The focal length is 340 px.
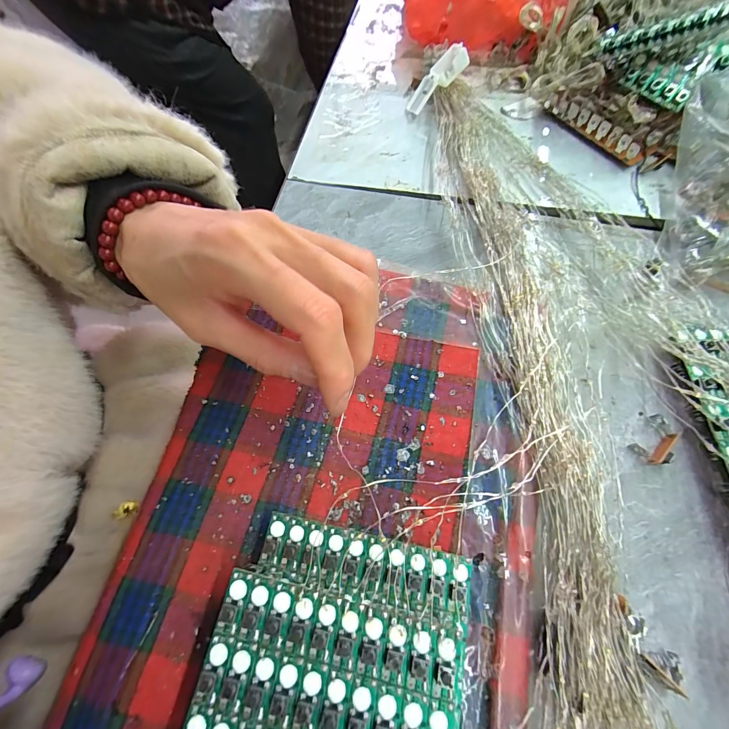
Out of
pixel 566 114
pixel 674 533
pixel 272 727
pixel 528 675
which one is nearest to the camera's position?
pixel 272 727

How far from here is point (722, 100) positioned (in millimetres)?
225

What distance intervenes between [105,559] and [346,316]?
262 mm

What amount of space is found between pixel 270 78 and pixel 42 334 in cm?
156.9

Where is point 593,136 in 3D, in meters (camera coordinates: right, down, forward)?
(0.176, -0.174, 0.260)

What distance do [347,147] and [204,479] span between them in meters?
0.27

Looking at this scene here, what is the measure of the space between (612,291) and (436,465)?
0.16 meters

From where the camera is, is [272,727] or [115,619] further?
[115,619]

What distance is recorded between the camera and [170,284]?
0.439 feet

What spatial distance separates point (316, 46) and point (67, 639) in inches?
43.42

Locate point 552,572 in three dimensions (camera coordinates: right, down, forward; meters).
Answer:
(0.086, 0.095, 0.155)

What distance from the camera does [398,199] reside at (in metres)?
0.26

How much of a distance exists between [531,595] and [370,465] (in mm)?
94

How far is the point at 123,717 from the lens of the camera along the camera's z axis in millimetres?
146

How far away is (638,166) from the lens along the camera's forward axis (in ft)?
0.83

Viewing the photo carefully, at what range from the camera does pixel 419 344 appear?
0.686 ft

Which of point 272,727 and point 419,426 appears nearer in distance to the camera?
point 272,727

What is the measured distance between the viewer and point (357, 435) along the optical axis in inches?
7.47

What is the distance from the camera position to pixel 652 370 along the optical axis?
0.655 feet

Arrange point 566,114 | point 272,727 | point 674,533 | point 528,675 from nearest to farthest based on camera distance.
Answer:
point 272,727 < point 528,675 < point 674,533 < point 566,114

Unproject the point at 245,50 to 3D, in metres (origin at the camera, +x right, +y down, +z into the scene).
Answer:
(-0.432, -1.137, 1.230)

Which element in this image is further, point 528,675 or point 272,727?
point 528,675

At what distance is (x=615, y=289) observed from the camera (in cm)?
21.8
